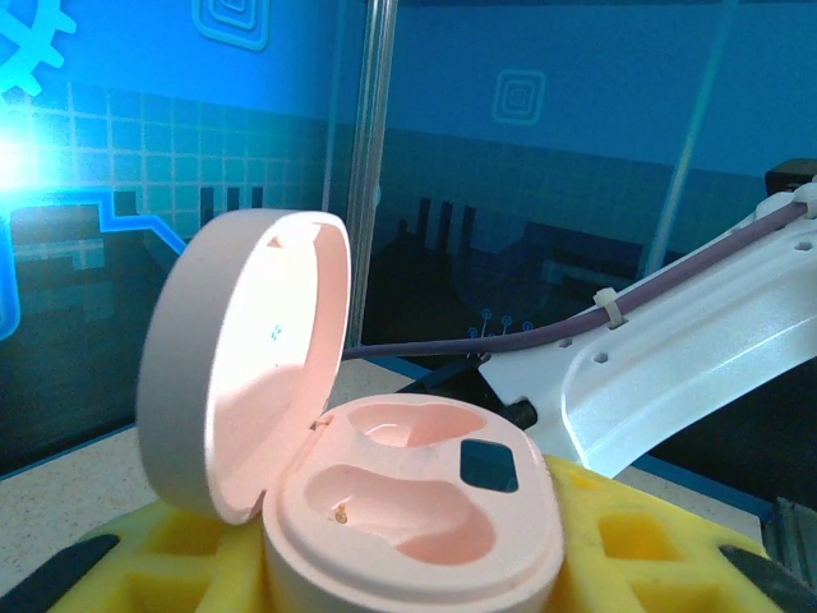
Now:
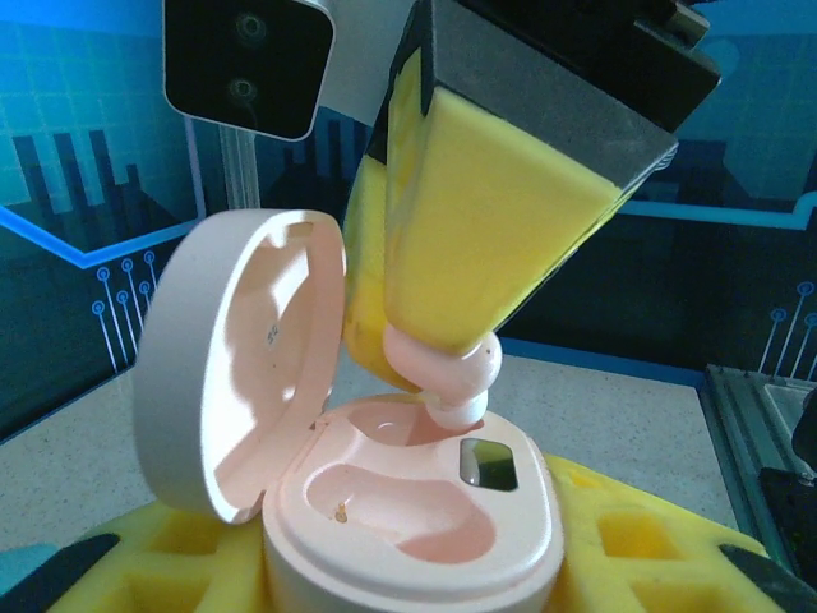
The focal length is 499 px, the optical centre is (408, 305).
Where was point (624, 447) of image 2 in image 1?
hidden
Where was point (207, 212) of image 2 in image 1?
hidden
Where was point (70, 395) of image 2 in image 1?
hidden
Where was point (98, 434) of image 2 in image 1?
hidden
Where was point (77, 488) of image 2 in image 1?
hidden
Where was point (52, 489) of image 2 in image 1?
hidden
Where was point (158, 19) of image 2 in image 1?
[323, 105]
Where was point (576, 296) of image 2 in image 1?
hidden
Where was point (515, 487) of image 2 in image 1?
on the gripper
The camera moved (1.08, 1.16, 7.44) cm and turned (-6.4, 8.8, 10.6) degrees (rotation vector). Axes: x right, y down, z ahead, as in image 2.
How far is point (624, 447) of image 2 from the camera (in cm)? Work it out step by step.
Match in image 1: hidden, so can't triangulate
Estimated depth ≈ 52.1 cm
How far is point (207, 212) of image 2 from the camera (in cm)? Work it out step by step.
Match in image 1: hidden, so can't triangulate
Estimated depth ≈ 77.6 cm
